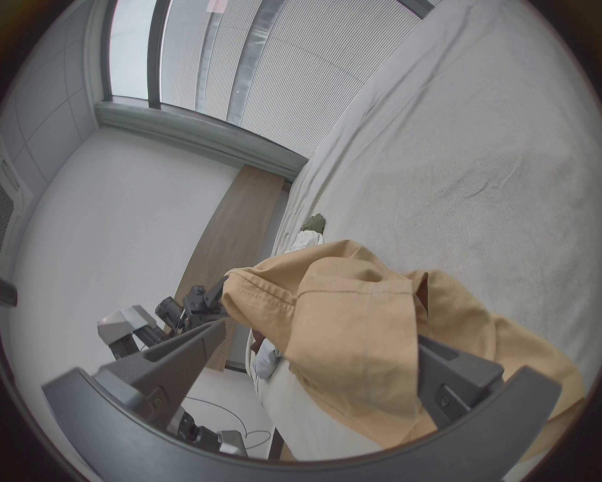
**Question:** i need the depth for the spot at column 213, row 279
Round it.
**Answer:** about 89 cm

**Question:** Depth to the spot at column 215, row 222, please. Round it.
**Answer:** about 103 cm

**Question:** Is the spot at column 380, row 176 or the spot at column 237, row 132 the nearer one?
**Answer:** the spot at column 380, row 176

**Question:** How far does the camera sit from the spot at column 403, row 108? Round it.
**Answer:** about 27 cm

**Question:** So how far away from us is the spot at column 174, row 258 in this picture? Round it.
**Answer:** about 87 cm

